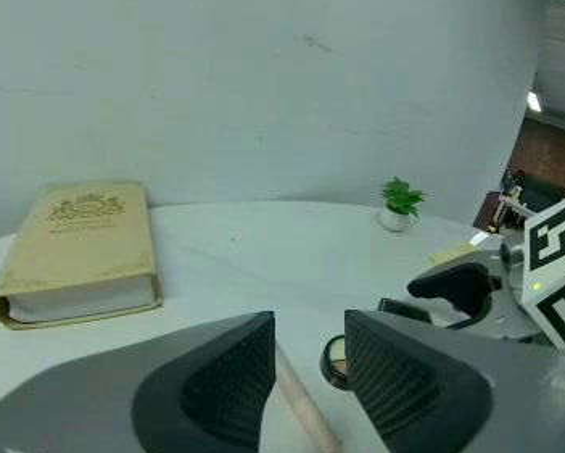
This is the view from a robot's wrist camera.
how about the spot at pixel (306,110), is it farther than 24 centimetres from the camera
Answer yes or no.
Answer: Yes.
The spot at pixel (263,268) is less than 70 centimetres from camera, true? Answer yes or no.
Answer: Yes.
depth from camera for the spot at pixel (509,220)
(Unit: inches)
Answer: Somewhere near 127.9 inches.
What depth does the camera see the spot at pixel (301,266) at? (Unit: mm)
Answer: It's roughly 335 millimetres from the lens.
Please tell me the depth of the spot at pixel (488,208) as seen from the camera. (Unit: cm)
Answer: Approximately 149.0 centimetres.
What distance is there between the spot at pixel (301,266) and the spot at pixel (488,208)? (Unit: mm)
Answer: About 1953 millimetres.
